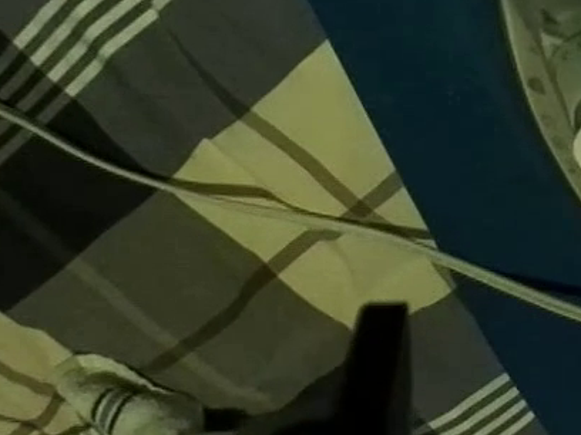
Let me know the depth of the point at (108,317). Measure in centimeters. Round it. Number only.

63

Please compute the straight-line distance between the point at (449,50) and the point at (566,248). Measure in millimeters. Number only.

122

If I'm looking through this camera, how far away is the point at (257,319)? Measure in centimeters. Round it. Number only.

61

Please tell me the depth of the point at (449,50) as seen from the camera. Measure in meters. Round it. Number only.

0.47

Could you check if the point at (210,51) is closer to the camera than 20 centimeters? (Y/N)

N

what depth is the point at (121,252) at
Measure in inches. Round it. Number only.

24

